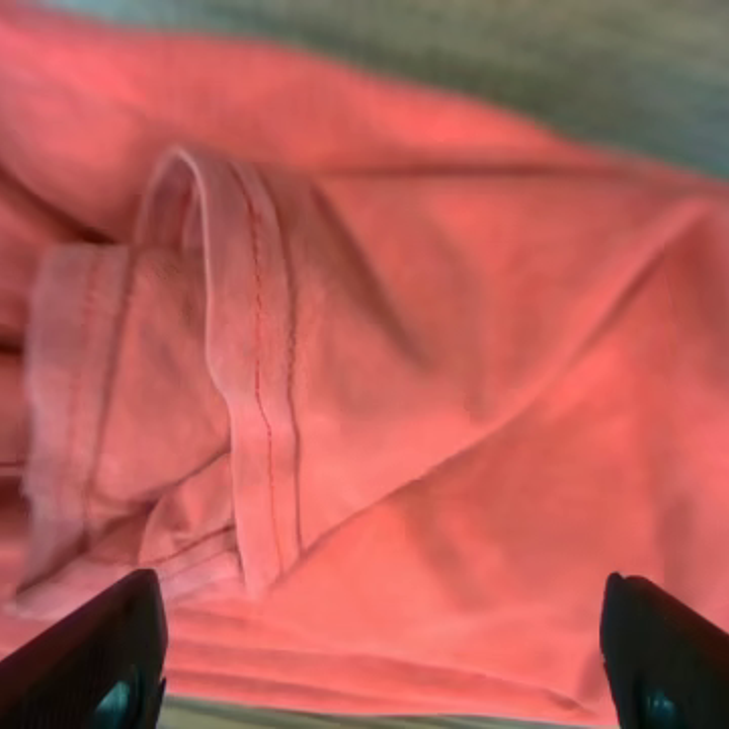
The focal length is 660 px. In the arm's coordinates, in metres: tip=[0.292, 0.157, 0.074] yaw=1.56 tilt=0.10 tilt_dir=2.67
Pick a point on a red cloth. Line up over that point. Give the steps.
Red cloth: pixel (401, 371)
Spot straight below the gripper: (386, 408)
Offset right in the image ≈ 0.004 m
Offset up in the image ≈ 0.009 m
Image right, in the arm's axes = (cos(yaw), sin(yaw)) = (cos(1.56), sin(1.56)) = (0.011, 1.000)
Image up, in the arm's axes = (-sin(yaw), cos(yaw)) = (-1.000, 0.011)
Move = offset right · image right + offset up · image up = 0.004 · (0.011, 1.000) + 0.009 · (-1.000, 0.011) = (-0.009, 0.004) m
Goal = tip + move = (0.292, 0.157) + (-0.009, 0.004) = (0.283, 0.161) m
Distance to move = √((-0.009)² + 0.004²) = 0.010 m
Lined up before the move (within 0.02 m)? 0.010 < 0.02, so yes
